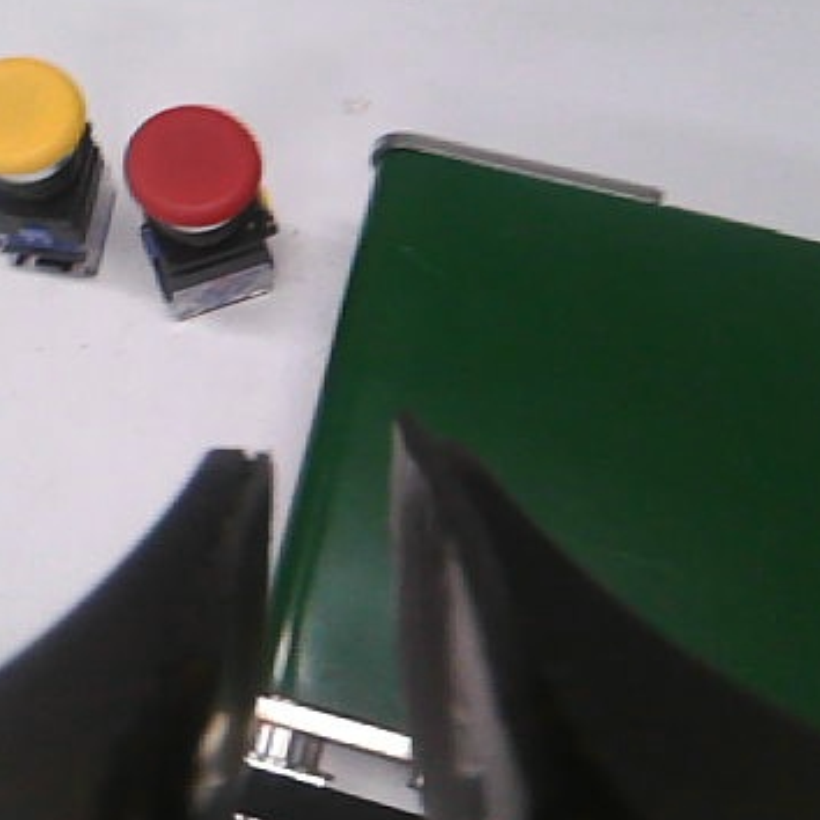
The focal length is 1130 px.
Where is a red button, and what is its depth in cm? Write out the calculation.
Position in the image: (195, 167)
Endpoints: (126, 166), (260, 166)
Apparent size = 260 - 126 = 134 px
True size ≈ 3.7 cm
Distance = focal length * true size / apparent size = 1130 * 3.7 / 134 = 31.2 cm
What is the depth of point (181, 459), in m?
0.353
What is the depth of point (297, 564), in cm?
27.4
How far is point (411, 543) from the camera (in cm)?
11.4
